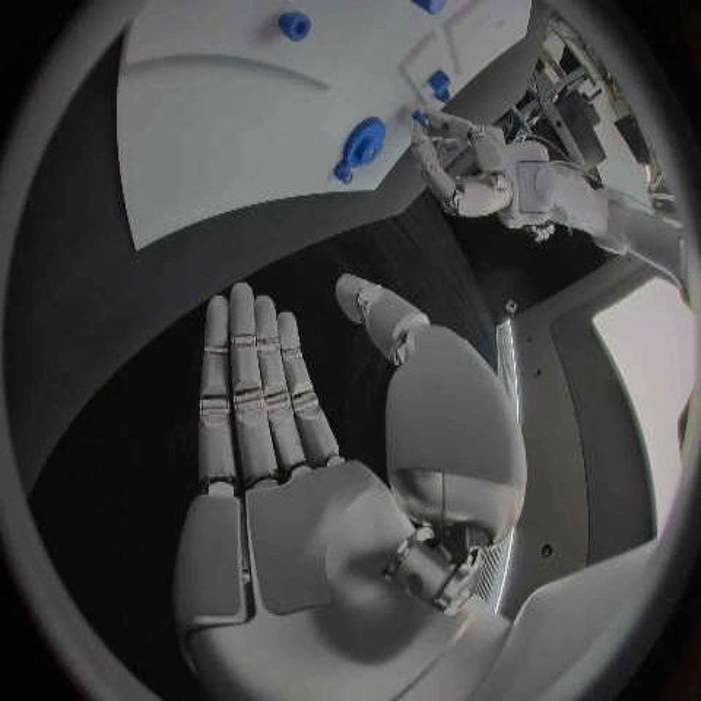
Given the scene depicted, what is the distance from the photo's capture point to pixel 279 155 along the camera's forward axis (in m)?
0.14

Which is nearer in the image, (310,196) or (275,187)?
(275,187)

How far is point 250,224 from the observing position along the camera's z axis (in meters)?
0.20

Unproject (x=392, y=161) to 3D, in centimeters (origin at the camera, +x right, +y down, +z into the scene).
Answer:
(8.6, -27.3, 28.8)

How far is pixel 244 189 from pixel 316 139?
0.08 m

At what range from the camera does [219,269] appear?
0.719 feet

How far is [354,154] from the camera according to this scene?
0.20 m

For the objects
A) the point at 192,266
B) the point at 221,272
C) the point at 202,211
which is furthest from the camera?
the point at 221,272

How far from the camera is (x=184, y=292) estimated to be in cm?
18.9

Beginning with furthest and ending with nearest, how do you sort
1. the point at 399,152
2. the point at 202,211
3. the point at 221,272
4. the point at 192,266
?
1. the point at 399,152
2. the point at 221,272
3. the point at 192,266
4. the point at 202,211

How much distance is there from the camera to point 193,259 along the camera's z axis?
164 millimetres

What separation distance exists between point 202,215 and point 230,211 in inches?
1.48

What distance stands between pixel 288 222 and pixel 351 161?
0.382 feet

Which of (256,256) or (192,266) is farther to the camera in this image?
(256,256)

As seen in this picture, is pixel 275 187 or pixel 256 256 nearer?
pixel 275 187

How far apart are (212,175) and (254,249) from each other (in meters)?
0.15

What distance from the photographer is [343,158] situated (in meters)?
0.20

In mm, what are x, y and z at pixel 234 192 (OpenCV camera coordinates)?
(-99, -112, 137)

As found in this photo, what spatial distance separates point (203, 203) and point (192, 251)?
0.06 meters

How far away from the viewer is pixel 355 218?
0.45 m

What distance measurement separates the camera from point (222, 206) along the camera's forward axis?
0.14 metres

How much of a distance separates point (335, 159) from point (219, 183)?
0.14m

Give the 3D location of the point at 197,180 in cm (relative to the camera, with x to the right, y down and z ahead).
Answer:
(-10.9, -9.9, 9.9)
